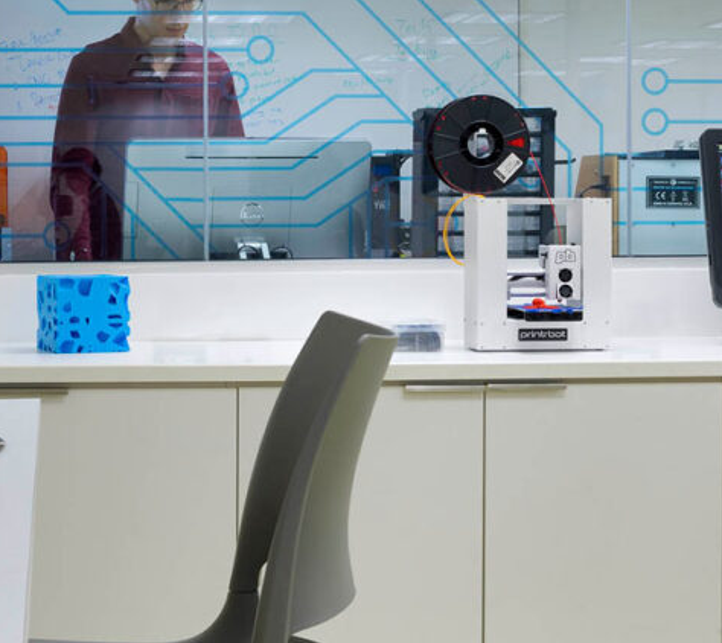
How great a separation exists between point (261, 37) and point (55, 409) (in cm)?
120

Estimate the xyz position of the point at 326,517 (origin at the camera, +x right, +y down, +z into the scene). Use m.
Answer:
(-0.04, 0.24, 1.68)

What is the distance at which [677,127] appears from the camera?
362 centimetres

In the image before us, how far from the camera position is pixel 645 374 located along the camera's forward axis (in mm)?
2886

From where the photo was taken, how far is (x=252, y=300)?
11.0 ft

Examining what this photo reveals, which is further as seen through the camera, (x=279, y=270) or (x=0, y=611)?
(x=279, y=270)

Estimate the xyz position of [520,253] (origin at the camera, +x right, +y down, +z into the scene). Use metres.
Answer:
(0.40, -0.17, 3.47)

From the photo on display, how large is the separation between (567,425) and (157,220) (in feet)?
3.80

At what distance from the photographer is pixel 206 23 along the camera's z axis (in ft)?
11.1

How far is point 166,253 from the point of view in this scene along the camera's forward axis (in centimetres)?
337

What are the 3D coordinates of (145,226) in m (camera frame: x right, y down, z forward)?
(-0.54, -0.24, 3.36)

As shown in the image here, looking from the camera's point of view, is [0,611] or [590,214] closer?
[0,611]

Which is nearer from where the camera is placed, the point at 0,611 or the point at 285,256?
the point at 0,611

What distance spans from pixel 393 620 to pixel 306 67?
140 cm

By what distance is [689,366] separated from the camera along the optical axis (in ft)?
9.49

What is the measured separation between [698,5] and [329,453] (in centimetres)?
246

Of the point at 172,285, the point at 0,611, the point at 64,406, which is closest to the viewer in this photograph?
the point at 0,611

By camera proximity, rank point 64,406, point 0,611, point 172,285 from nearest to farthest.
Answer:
1. point 0,611
2. point 64,406
3. point 172,285

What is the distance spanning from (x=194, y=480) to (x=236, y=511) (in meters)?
0.11

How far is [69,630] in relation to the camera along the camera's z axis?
2.69 metres

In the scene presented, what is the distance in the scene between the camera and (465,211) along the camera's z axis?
3.10 meters

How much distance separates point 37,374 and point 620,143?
1718mm

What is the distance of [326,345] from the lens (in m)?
1.81
